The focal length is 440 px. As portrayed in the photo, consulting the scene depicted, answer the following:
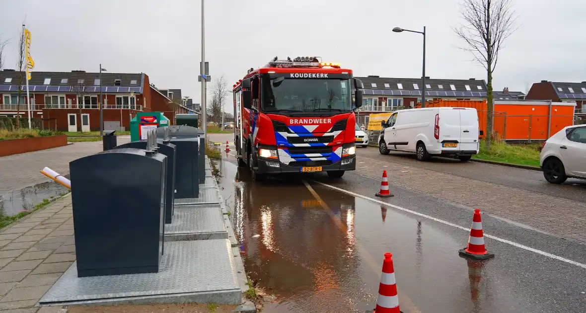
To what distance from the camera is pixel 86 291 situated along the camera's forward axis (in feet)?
12.2

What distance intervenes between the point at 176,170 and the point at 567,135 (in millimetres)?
9610

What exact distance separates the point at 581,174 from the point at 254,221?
820cm

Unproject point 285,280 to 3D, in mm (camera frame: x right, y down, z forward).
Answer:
(-75, 1288, 4547)

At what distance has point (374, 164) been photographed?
53.5 feet

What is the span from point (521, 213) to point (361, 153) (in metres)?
14.1

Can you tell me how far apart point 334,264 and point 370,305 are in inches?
45.2

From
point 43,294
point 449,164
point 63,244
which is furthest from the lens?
point 449,164

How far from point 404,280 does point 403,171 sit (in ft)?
32.5

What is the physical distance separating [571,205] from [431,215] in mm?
3069

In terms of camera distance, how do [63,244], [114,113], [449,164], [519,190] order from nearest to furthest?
[63,244], [519,190], [449,164], [114,113]

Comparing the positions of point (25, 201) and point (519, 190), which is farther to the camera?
point (519, 190)

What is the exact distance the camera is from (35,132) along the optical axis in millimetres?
22531

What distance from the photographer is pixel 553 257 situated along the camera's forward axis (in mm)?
5273

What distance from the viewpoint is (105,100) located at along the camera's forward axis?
62625 mm

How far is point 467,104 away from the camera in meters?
27.1

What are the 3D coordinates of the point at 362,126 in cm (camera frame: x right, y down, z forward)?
(515, -223, 3250)

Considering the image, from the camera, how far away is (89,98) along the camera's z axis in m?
61.6

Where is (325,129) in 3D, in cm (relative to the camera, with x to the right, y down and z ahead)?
(78, -65, 1066)

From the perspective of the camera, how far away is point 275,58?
12406 millimetres

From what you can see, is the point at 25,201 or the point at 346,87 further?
the point at 346,87

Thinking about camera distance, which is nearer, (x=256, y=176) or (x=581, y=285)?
(x=581, y=285)

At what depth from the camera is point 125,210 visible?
13.0ft
